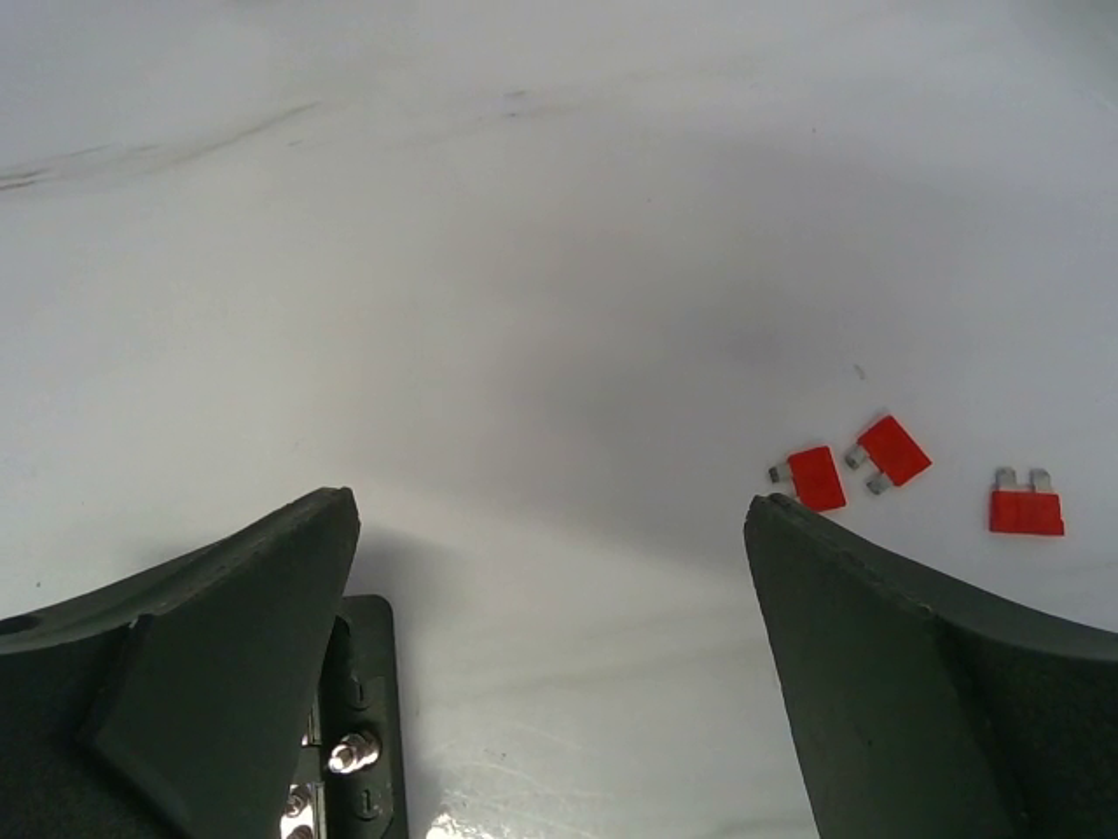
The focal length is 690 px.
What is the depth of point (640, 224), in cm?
22.1
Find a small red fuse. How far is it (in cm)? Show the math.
Location: (886, 444)
Opposite edges: (864, 432), (906, 481)
Size in pixels = √((906 - 864)² + (481 - 432)²) = 65 px
Actual size ≈ 1.9 cm
Distance from the camera = focal length · actual size / size in pixels = 690 · 1.9 / 65 = 20.2 cm
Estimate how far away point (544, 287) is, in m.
0.22
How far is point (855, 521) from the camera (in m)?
0.20
